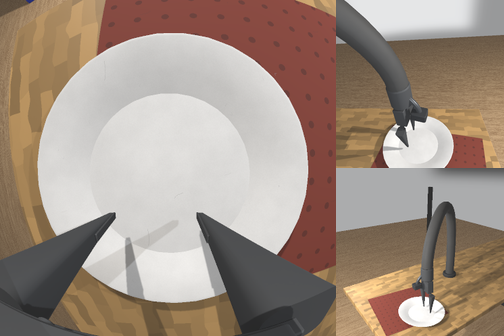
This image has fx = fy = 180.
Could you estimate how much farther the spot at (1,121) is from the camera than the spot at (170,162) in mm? 943 millimeters
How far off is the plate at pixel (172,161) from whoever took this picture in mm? 143 millimeters
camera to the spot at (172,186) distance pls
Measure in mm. 144 millimeters
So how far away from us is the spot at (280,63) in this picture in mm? 131 millimeters
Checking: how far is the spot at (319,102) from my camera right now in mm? 130 millimeters
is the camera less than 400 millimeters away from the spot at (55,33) yes
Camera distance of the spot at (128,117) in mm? 142 millimeters
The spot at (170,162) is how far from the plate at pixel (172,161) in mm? 2 millimeters
